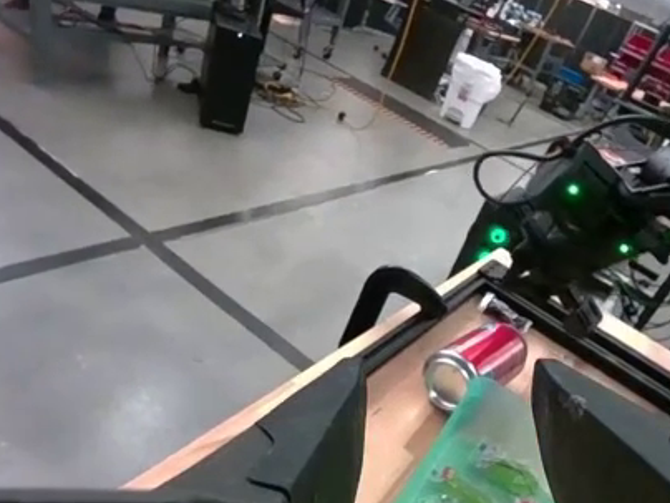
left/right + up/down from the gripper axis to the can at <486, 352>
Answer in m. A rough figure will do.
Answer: right: 0.07 metres, down: 0.18 metres
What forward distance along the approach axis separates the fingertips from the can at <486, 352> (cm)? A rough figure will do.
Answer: 38 centimetres
